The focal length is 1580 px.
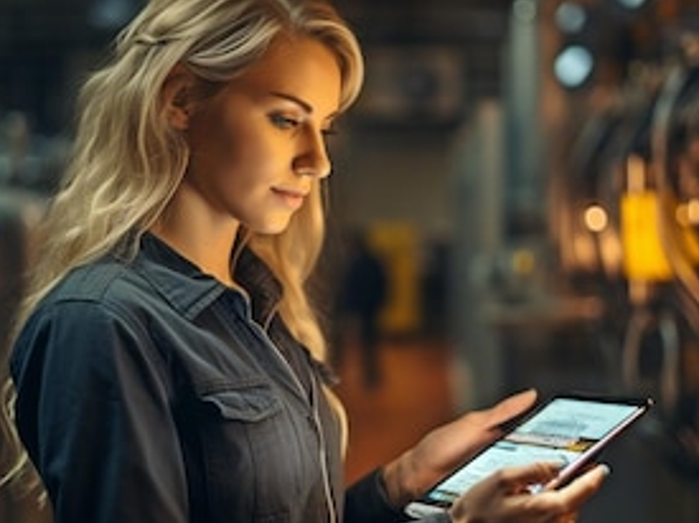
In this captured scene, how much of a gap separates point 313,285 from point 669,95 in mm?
2109

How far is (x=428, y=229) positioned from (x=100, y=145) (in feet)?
62.7

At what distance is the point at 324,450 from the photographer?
1.90 metres

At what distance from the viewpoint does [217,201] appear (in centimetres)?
187

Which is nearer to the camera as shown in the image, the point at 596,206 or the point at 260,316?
the point at 260,316

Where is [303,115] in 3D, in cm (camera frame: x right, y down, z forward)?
(-5, -17, 184)

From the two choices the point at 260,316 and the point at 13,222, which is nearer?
the point at 260,316

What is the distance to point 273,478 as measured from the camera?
175 cm

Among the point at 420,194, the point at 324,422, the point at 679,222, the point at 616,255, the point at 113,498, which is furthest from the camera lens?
the point at 420,194

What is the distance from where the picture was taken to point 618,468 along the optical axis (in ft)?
18.9

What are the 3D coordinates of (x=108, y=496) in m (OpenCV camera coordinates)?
(-0.25, 0.24, 1.63)

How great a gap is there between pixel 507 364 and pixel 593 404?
5.22 meters

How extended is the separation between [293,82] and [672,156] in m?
2.42

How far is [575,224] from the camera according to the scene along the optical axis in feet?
22.7

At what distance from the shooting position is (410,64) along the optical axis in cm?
1159

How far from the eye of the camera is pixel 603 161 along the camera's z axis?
20.8 feet

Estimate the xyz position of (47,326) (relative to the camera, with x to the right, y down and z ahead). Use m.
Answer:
(-0.33, 0.07, 1.73)

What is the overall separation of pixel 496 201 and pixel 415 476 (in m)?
8.01

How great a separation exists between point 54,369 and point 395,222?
19080 millimetres

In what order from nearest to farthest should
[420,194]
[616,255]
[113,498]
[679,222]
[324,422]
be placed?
[113,498] → [324,422] → [679,222] → [616,255] → [420,194]

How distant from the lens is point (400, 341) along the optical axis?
20.8m

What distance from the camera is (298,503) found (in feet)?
5.84

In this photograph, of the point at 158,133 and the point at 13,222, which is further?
the point at 13,222
